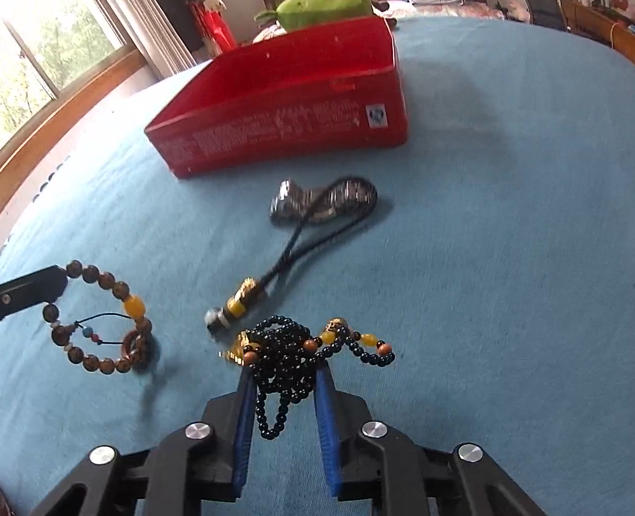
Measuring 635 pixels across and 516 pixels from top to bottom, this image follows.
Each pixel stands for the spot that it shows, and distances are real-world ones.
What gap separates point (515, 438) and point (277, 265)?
16.8 cm

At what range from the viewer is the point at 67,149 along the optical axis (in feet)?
3.884

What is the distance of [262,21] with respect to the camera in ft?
1.661

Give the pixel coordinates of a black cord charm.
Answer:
[285, 267]

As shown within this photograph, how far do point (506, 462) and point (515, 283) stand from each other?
0.095 m

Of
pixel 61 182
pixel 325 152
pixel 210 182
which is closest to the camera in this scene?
pixel 325 152

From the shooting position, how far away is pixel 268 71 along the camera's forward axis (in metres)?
0.412

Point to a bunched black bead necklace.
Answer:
(290,356)

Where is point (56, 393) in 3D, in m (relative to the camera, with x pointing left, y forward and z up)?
(0.227, 0.190, -0.114)

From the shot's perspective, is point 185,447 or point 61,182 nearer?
point 185,447

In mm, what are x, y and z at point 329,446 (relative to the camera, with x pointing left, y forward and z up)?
(-4, 72, -48)

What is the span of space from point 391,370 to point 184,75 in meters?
0.849

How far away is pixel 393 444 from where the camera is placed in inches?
2.69

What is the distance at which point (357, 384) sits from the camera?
148 millimetres

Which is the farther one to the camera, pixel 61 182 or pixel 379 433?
pixel 61 182

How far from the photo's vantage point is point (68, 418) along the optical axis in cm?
17.2

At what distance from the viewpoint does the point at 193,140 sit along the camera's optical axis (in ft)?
0.899

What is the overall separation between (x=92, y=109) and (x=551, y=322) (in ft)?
6.487

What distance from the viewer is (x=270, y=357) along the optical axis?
4.33 inches
